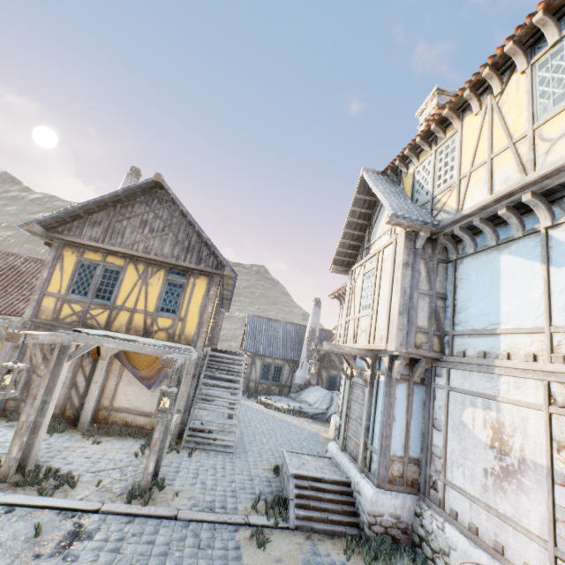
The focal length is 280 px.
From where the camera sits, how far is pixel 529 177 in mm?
4715

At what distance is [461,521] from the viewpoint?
5211 millimetres

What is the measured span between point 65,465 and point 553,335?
10306mm

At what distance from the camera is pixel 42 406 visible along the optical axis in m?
6.48

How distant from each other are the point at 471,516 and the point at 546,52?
833 centimetres

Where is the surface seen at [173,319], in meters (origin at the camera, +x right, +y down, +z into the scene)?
(-4.00, 1.34, 10.36)

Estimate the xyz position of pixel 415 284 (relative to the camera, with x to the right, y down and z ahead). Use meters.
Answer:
(3.17, 0.05, 6.75)

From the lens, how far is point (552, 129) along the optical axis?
180 inches

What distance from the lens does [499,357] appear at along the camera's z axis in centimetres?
515

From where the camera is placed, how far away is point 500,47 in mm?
5461

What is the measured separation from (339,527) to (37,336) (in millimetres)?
7371

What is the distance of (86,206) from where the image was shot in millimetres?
9773

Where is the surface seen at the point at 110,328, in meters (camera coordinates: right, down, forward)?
(-6.02, 1.63, 9.91)

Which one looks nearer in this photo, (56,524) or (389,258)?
(56,524)

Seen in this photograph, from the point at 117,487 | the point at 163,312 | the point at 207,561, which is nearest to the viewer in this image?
the point at 207,561

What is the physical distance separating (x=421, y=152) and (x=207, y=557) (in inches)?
415

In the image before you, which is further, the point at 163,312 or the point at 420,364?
the point at 163,312

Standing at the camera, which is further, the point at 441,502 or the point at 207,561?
the point at 441,502

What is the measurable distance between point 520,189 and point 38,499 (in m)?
10.4

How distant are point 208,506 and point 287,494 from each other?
184 cm

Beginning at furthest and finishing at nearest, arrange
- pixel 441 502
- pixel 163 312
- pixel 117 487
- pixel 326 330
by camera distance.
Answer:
pixel 326 330 > pixel 163 312 > pixel 117 487 > pixel 441 502

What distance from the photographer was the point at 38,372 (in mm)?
6047

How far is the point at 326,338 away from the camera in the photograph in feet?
80.5
